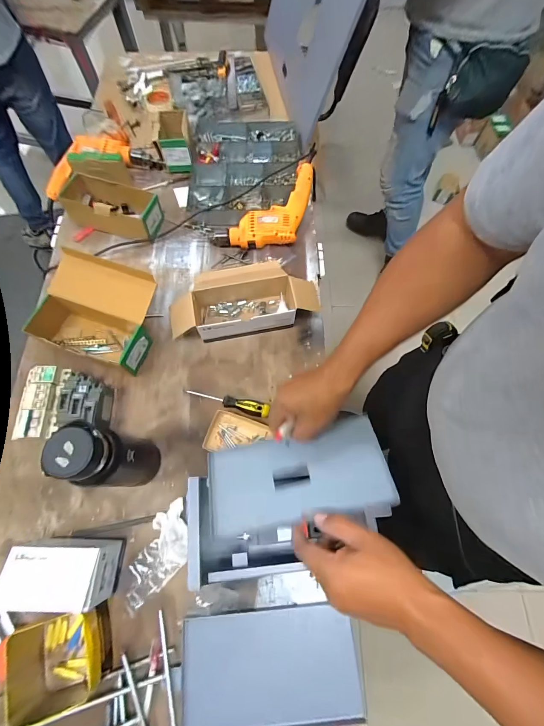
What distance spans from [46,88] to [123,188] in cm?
86.3

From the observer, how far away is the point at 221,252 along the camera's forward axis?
82.8 cm

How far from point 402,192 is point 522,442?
1.190 metres

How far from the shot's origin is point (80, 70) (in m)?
1.309

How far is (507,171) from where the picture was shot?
0.838 feet

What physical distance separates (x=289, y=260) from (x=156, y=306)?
35.8 centimetres

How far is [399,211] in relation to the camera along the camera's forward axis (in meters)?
1.209

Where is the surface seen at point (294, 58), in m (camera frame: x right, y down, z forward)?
(0.079, -1.079, 1.102)

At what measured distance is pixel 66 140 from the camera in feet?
4.353

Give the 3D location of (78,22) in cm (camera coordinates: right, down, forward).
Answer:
(-72.5, -127.3, 116.8)

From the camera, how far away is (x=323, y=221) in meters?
1.664

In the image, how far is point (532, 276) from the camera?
0.210 meters

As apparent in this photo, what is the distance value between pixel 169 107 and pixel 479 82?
36.72 inches

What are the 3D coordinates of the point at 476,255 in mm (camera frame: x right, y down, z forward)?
(210, -110, 316)

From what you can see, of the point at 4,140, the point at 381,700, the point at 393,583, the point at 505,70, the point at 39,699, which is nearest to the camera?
the point at 393,583

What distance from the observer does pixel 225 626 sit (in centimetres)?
52.3

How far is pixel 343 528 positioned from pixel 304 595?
0.295 meters

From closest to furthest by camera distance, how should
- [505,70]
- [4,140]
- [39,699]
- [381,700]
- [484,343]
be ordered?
[484,343] → [39,699] → [505,70] → [381,700] → [4,140]

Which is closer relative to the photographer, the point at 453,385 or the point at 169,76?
the point at 453,385

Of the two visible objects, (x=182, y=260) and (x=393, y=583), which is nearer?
(x=393, y=583)

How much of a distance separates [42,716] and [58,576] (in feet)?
0.637

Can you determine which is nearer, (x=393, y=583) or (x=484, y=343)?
(x=484, y=343)

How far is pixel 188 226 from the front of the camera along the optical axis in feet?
2.812
